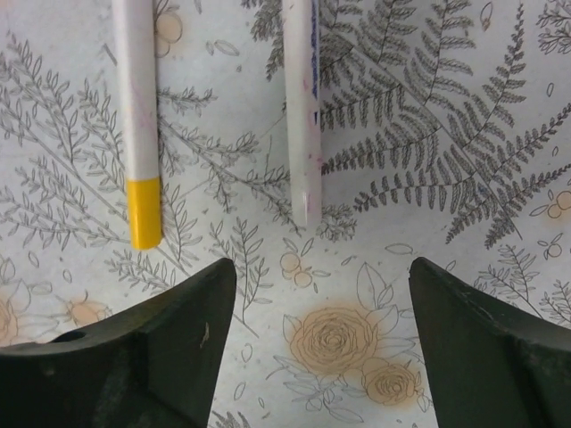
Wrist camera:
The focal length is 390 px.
Input: What's the length of the vector from the surface at column 461, row 200 to the surface at column 464, row 345 in mm?
Output: About 89 millimetres.
Input: Estimate depth: the surface at column 476, row 291. Report lengths in mm.
Output: About 101 millimetres.
Input: Is it the surface at column 464, row 345 or the surface at column 461, row 200 that's closer to the camera?
Output: The surface at column 464, row 345.
Input: The surface at column 174, row 330 or the surface at column 337, row 295, which one's closer?
Output: The surface at column 174, row 330.
Input: What's the distance to the surface at column 189, row 207 from the camera position in mm?
Output: About 170 millimetres.
Input: camera to the surface at column 437, row 127 distance pls
Report lengths in mm.
Output: About 152 millimetres.
Input: Using depth, how far is the surface at column 174, row 330 from the surface at column 337, row 295 in mm?
Output: About 101 millimetres.
Input: Give me the direct distance from the surface at column 476, row 291 to the surface at column 189, row 207. Report lengths in mm.
Output: About 118 millimetres.
